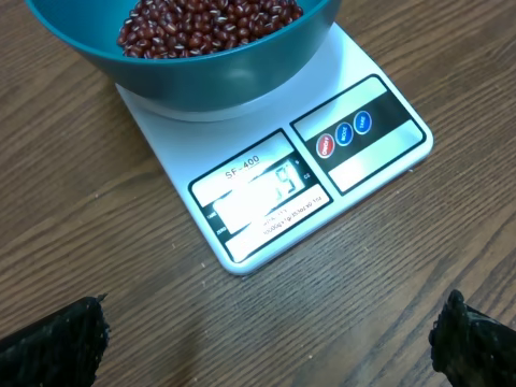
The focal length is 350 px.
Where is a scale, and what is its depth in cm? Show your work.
Location: (276, 160)
Opposite edges: (174, 186), (373, 62)
Size in the image = √((373 − 174)² + (186 − 62)²) = 234 px
True size ≈ 15.0 cm
Distance = focal length × true size ÷ size in the image = 350 × 15.0 ÷ 234 = 22.4 cm
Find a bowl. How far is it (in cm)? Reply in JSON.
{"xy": [216, 81], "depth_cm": 15.0}
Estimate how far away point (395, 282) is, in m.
0.20
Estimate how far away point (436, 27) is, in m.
0.27
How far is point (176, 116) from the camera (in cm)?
21.9
